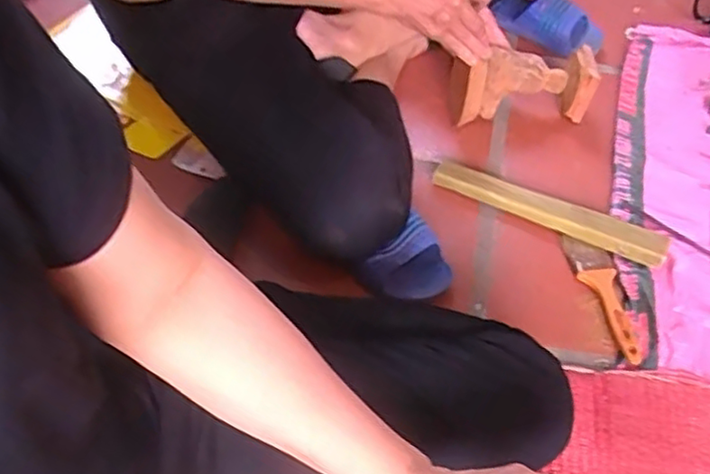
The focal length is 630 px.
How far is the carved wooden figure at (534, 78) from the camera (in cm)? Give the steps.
Edge pixels: (450, 86), (600, 81)
Physical span ≈ 19.7 cm
Apparent span = sqrt((600 - 450)^2 + (86 - 81)^2) = 150 px
Distance = focal length * physical span / apparent span = 630 * 19.7 / 150 = 82.7 cm
